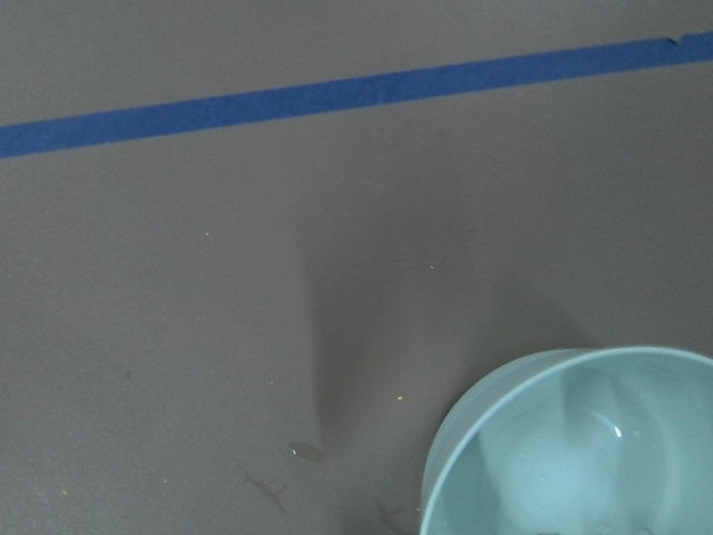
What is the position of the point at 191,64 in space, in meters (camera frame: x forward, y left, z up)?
(0.168, 0.054, 0.067)

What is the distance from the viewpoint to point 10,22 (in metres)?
0.16

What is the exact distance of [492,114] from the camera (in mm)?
178

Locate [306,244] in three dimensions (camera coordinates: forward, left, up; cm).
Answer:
(17.6, 1.7, 0.9)

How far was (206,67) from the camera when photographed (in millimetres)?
169

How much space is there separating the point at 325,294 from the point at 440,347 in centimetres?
4.5

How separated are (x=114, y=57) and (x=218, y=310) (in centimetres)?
8.9

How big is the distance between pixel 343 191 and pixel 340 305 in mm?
39

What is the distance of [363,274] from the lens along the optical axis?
0.18m

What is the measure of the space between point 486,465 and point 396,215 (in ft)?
0.31

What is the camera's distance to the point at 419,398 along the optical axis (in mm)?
184

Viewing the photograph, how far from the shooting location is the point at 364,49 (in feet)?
0.57

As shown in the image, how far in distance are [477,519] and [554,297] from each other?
3.33 inches

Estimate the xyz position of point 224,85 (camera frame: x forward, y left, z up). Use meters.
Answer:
(0.170, 0.043, 0.061)

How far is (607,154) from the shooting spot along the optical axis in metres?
0.18

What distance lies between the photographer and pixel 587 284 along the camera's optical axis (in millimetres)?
186

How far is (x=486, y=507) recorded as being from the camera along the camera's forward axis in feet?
0.61

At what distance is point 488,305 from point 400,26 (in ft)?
0.33
